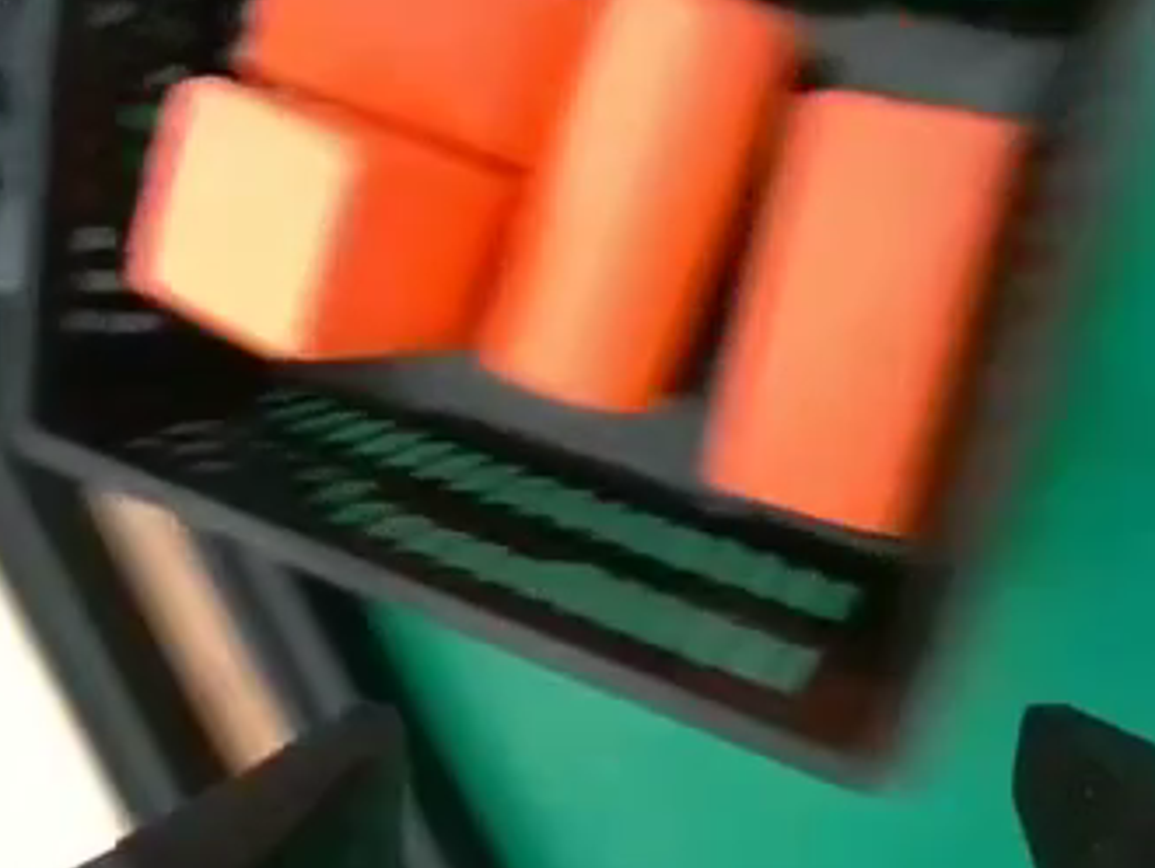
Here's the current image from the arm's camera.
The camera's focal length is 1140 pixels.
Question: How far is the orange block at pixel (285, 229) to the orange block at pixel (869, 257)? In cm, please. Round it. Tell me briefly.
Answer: 8 cm or so.

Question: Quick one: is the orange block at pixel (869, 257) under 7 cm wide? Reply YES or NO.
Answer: YES.

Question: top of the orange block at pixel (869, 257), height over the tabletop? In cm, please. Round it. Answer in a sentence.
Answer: It reaches 4 cm.

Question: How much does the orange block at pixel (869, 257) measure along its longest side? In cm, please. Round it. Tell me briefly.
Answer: Estimated 5 cm.

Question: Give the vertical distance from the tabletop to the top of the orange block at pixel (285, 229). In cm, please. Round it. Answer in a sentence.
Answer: It reaches 6 cm.

